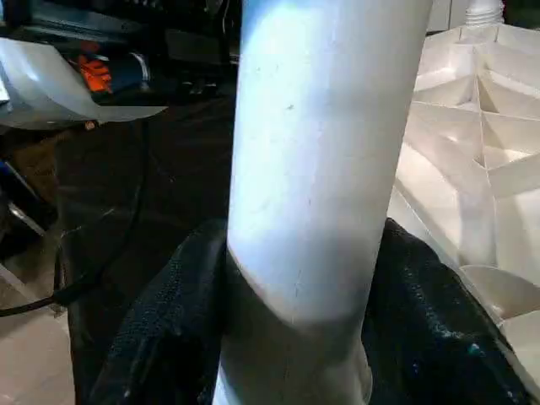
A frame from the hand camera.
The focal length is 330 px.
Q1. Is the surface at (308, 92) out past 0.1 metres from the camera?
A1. no

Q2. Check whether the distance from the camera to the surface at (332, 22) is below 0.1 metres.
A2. yes

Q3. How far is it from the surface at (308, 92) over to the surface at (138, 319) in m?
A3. 0.055 metres

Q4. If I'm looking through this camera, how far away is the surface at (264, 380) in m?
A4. 0.082 metres

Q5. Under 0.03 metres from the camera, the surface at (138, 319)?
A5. no

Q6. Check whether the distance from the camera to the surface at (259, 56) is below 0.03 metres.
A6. no

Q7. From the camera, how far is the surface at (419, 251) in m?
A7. 0.081 metres

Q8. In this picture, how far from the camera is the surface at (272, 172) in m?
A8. 0.071 metres

